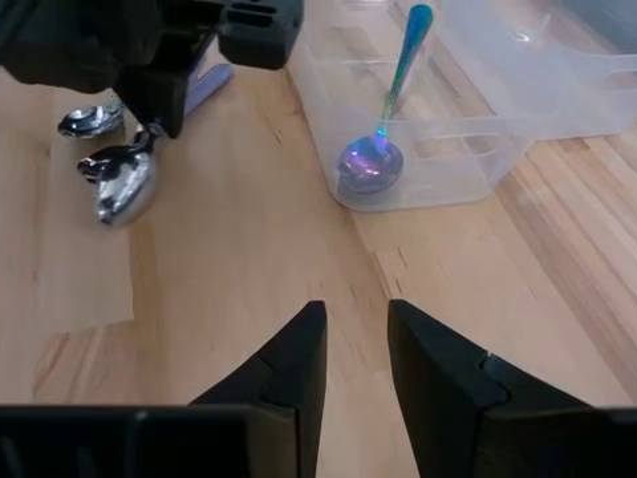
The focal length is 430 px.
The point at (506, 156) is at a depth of 28 cm.
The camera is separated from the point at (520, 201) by 32 cm.
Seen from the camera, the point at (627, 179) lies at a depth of 35 cm.
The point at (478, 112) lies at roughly 37 cm from the camera.
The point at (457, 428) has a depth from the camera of 7 cm.
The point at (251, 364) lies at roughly 7 cm from the camera.
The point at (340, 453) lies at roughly 20 cm from the camera.
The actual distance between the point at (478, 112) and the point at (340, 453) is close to 30 cm.
